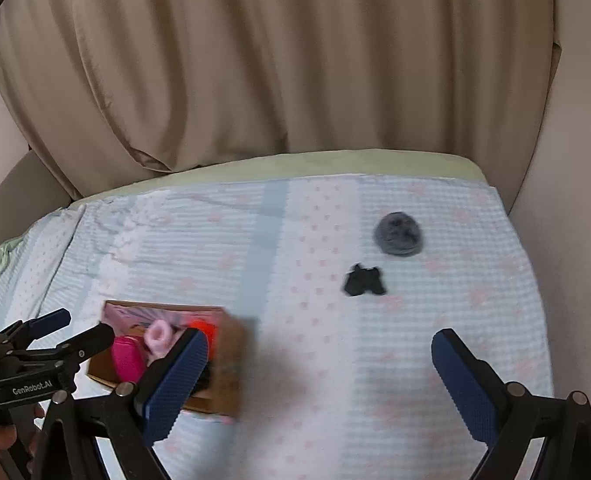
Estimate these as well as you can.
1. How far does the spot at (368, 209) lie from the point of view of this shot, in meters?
0.589 meters
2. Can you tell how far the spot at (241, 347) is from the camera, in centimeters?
44.4 centimeters
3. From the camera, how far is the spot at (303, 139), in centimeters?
80.3 centimeters
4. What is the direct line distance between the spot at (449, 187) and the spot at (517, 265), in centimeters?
25.8 centimeters
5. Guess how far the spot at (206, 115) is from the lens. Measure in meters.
0.742 meters
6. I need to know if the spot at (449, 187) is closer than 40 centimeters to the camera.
nope
